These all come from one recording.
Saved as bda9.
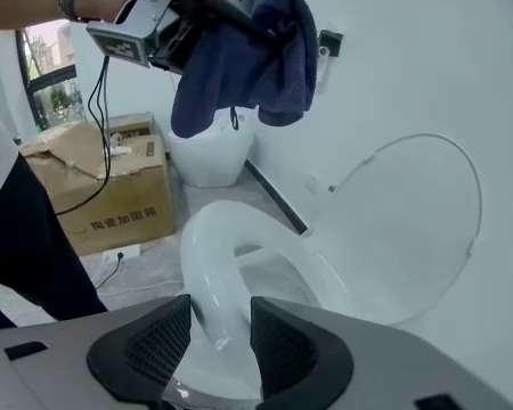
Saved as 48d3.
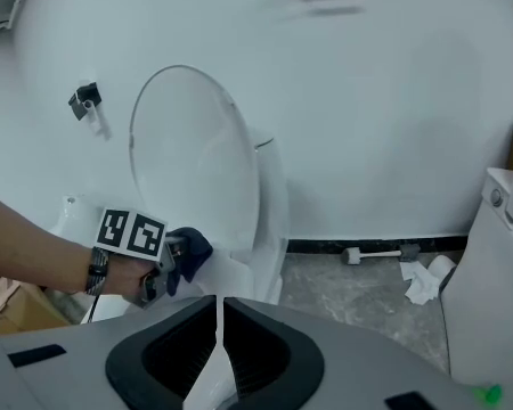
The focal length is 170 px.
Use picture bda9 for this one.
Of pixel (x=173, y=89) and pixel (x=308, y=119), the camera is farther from pixel (x=173, y=89).
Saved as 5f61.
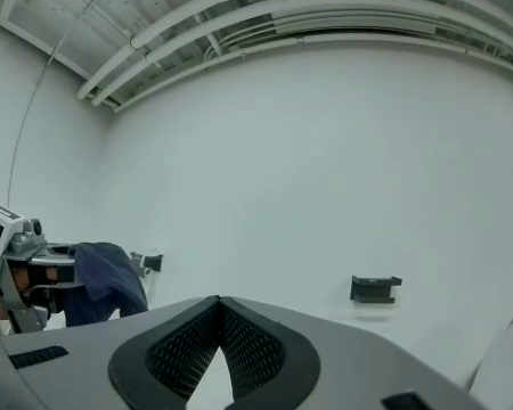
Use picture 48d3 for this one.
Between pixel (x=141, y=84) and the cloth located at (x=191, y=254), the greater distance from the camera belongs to pixel (x=141, y=84).
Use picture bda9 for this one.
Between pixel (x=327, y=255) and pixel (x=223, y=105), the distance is 47.1 cm.
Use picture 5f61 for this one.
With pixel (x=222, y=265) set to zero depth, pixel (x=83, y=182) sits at 38.9 cm.
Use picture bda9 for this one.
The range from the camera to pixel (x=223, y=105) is 16.2 cm.
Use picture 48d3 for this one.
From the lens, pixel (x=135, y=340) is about 4.5 cm away.
